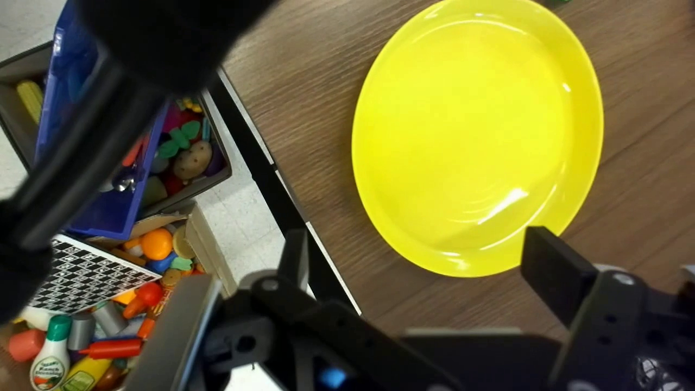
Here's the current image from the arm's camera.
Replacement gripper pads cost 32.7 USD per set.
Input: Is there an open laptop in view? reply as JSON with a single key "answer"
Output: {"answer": "no"}
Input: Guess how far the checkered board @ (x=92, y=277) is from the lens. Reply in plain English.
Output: About 682 mm.
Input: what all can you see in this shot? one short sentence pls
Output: A yellow plate on a wood-grain table, black gripper fingers, a blue bin, a checkered board, a ranch bottle and boxes of colorful items.
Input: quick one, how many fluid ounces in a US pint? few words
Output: 16 US fluid ounces
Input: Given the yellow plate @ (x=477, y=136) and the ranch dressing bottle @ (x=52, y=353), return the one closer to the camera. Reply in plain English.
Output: Looks like the yellow plate.
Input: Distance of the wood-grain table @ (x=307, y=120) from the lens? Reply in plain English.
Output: Close to 251 mm.
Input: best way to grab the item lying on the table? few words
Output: Pinch the rim gently, keep it level.
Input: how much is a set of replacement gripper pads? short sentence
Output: A set of replacement gripper pads costs 32.7 USD.
